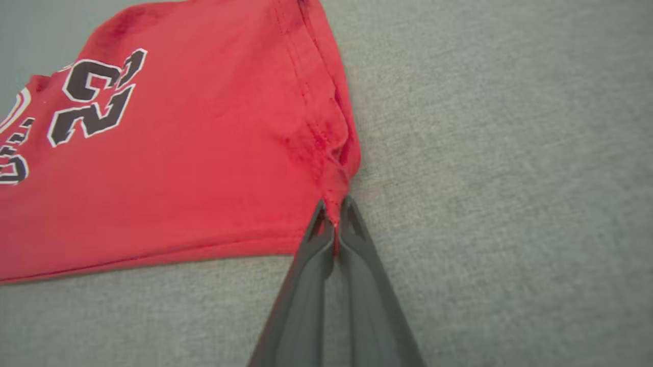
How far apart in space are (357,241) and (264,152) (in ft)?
0.228

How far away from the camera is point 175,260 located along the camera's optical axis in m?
0.108

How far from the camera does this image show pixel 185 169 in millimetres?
129

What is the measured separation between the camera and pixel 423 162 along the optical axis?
101 mm

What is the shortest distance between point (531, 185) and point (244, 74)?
0.152m

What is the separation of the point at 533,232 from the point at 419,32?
119 mm

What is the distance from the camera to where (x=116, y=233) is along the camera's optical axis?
0.121 meters

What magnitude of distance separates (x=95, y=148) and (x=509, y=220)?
0.218 metres

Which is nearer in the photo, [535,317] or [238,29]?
[535,317]

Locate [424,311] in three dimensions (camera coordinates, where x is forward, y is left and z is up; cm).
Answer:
(7.9, -3.2, -4.1)

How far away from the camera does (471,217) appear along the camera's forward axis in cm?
8.8

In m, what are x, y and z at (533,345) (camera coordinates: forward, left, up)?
(0.069, -0.060, -0.047)

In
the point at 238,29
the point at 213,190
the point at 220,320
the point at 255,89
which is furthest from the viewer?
the point at 238,29

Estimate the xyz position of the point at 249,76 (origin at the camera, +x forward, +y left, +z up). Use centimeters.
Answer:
(14.9, 4.6, 6.3)

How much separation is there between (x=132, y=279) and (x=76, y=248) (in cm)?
4.2

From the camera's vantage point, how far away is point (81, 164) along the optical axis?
146mm

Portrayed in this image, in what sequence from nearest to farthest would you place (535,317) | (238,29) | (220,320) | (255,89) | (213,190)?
(535,317) → (220,320) → (213,190) → (255,89) → (238,29)

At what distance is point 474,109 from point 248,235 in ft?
0.362

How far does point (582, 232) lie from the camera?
78mm

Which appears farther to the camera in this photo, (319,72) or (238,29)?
(238,29)

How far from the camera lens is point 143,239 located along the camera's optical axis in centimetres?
11.6

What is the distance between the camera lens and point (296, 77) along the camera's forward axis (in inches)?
5.46
